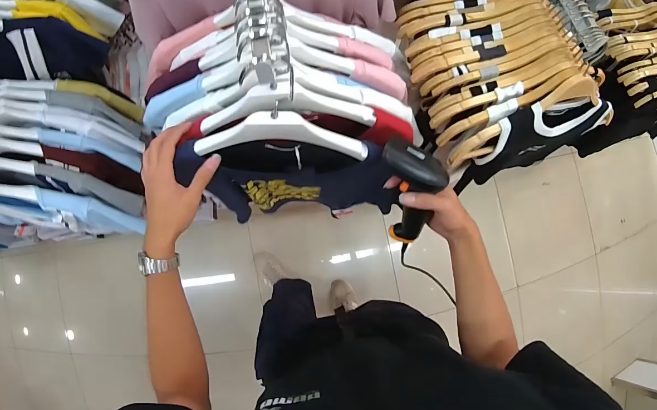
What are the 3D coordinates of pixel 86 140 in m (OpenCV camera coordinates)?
(-0.435, -0.110, 0.493)

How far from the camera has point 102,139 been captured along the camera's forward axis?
0.52m

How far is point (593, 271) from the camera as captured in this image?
139.2 cm

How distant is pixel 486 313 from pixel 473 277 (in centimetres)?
6.0

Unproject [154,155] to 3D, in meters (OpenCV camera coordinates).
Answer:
(-0.235, -0.065, 0.416)

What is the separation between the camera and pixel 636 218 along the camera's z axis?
1.33 meters

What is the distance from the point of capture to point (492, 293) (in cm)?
45.7

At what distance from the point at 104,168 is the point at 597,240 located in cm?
205.3

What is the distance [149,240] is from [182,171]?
0.336 ft

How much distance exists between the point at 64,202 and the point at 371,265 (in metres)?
1.28

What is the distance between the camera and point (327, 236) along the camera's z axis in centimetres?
137.6

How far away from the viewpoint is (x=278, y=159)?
612 millimetres

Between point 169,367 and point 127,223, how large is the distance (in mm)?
290

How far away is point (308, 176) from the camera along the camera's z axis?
62.9 centimetres

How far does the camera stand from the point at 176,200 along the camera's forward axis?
0.41 meters

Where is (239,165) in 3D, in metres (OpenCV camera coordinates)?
(-0.161, -0.071, 0.603)

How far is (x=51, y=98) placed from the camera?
1.492ft

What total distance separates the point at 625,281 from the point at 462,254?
5.562 feet
